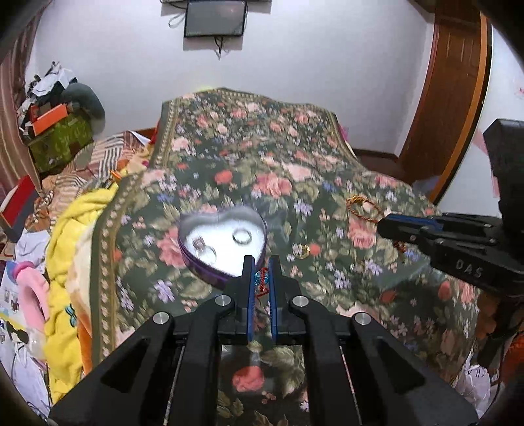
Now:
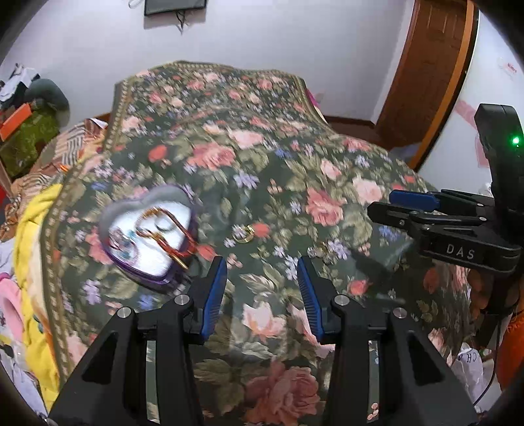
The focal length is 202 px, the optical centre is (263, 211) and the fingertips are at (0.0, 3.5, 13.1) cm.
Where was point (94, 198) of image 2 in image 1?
[161, 208]
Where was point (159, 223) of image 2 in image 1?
[238, 237]
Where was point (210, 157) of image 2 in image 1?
[272, 186]
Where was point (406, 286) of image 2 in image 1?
[424, 295]
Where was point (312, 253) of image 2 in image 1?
[354, 269]
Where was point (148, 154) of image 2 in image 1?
[215, 177]
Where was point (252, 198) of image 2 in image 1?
[307, 223]
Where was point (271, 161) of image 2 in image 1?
[321, 193]
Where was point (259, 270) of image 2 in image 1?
[315, 279]
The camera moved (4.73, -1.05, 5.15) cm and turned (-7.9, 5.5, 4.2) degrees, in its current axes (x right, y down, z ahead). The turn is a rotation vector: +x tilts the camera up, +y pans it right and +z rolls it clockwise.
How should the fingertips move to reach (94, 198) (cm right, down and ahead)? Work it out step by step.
In image 1: (161, 208)
Lens distortion: too large to triangulate
Depth ≈ 19.1 cm
Right of the camera ≈ -21.8 cm
Down from the camera ≈ -1.6 cm
Offset = (right, down, depth) − fingertips = (-21.8, -1.6, 19.1) − (0.0, 3.5, 13.1) = (-21.8, -5.1, 6.0) cm
Between the fingers? no
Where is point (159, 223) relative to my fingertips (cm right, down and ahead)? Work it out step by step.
In image 1: (238, 237)
Lens distortion: too large to triangulate
Depth ≈ 17.1 cm
Right of the camera ≈ -9.8 cm
Down from the camera ≈ 1.2 cm
Offset = (right, down, depth) − fingertips = (-9.8, 1.2, 17.1) − (0.0, 3.5, 13.1) = (-9.8, -2.3, 4.0) cm
Between the fingers? no
